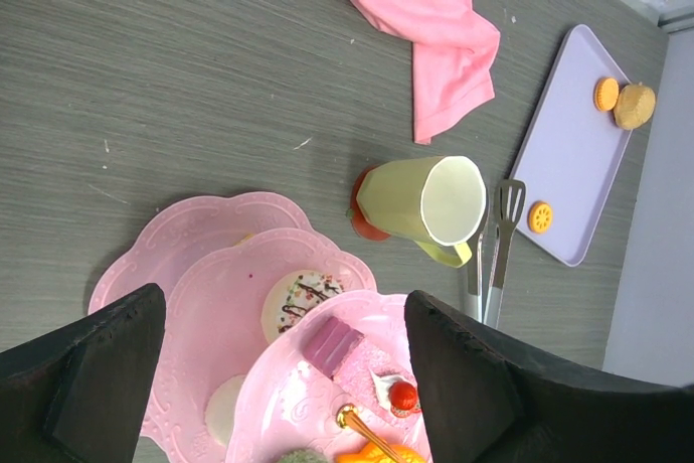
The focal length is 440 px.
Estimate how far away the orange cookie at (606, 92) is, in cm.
65.3
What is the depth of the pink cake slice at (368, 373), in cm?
21.2
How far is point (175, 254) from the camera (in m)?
0.395
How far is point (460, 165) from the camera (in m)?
0.393
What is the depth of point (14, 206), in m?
0.338
